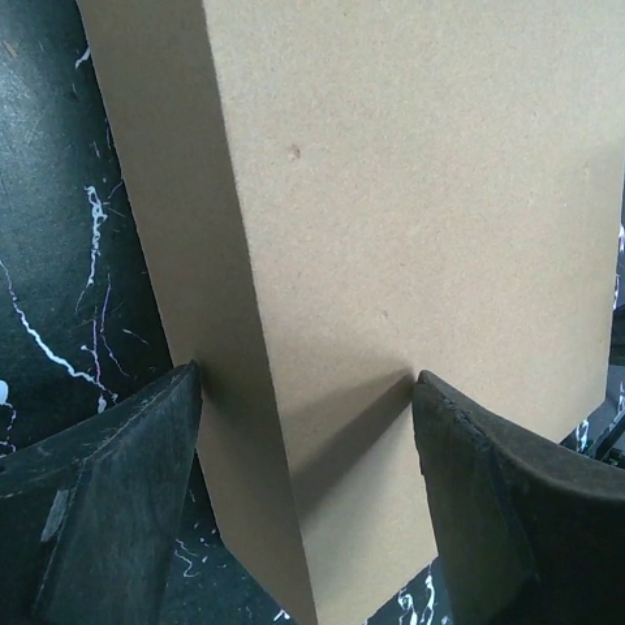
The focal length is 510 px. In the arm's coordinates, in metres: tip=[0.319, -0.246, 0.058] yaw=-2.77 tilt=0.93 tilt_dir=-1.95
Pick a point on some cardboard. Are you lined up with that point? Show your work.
Cardboard: pixel (375, 185)
Going straight down, the gripper lands at: (303, 380)
Error right in the image: about 0.002 m
Error up in the image: about 0.055 m
Image right, in the arm's axes = (cos(yaw), sin(yaw)) = (cos(-2.77), sin(-2.77)) = (-0.932, -0.363)
Image up, in the arm's axes = (-sin(yaw), cos(yaw)) = (0.363, -0.932)
Move = error right * image right + error up * image up = 0.002 * (-0.932, -0.363) + 0.055 * (0.363, -0.932) = (0.018, -0.052) m
Goal = tip + move = (0.319, -0.246) + (0.018, -0.052) = (0.337, -0.298) m
Distance to move = sqrt(0.018^2 + (-0.052)^2) = 0.055 m
Lined up (within 0.02 m)? 0.055 >= 0.02, so no
